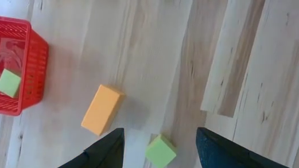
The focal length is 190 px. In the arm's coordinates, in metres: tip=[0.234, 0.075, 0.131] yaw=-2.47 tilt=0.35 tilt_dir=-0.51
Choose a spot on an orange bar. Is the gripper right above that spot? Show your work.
Orange bar: pixel (101, 109)
Going straight down, the gripper lands at: (168, 116)
Error right in the image: about -0.084 m
Error up in the image: about 0.010 m
Image right, in the arm's axes = (cos(yaw), sin(yaw)) = (cos(-2.47), sin(-2.47)) = (-0.783, -0.622)
Image up, in the arm's axes = (-sin(yaw), cos(yaw)) = (0.622, -0.783)
Move = error right * image right + error up * image up = -0.084 * (-0.783, -0.622) + 0.010 * (0.622, -0.783) = (0.072, 0.044) m
Target = tip + move = (0.234, 0.075) + (0.072, 0.044) = (0.306, 0.119) m
Length of the move = sqrt(0.072^2 + 0.044^2) = 0.084 m
Lined up (within 0.02 m)? 0.084 >= 0.02, so no
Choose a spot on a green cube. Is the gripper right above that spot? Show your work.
Green cube: pixel (8, 83)
Going straight down, the gripper lands at: (168, 116)
Error right in the image: about -0.212 m
Error up in the image: about 0.046 m
Image right, in the arm's axes = (cos(yaw), sin(yaw)) = (cos(-2.47), sin(-2.47)) = (-0.783, -0.622)
Image up, in the arm's axes = (-sin(yaw), cos(yaw)) = (0.622, -0.783)
Move = error right * image right + error up * image up = -0.212 * (-0.783, -0.622) + 0.046 * (0.622, -0.783) = (0.195, 0.096) m
Target = tip + move = (0.234, 0.075) + (0.195, 0.096) = (0.429, 0.171) m
Length of the move = sqrt(0.195^2 + 0.096^2) = 0.217 m
Lined up (within 0.02 m)? 0.217 >= 0.02, so no
